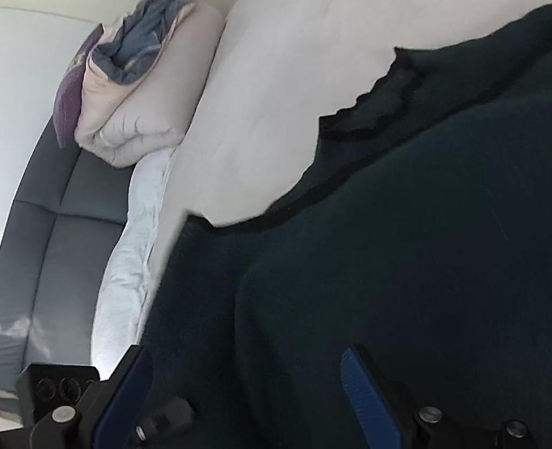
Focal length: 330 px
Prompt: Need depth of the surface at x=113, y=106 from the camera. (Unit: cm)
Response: 99.2 cm

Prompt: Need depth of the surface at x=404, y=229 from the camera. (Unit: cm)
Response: 13.7 cm

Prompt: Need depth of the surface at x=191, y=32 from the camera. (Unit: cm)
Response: 104.4 cm

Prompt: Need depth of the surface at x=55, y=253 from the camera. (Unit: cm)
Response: 123.8 cm

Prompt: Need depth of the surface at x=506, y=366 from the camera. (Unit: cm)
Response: 8.1 cm

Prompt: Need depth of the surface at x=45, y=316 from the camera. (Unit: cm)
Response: 113.3 cm

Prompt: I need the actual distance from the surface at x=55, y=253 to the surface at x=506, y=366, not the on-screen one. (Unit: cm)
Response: 157.6 cm

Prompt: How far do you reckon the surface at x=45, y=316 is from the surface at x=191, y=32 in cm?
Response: 131.6 cm

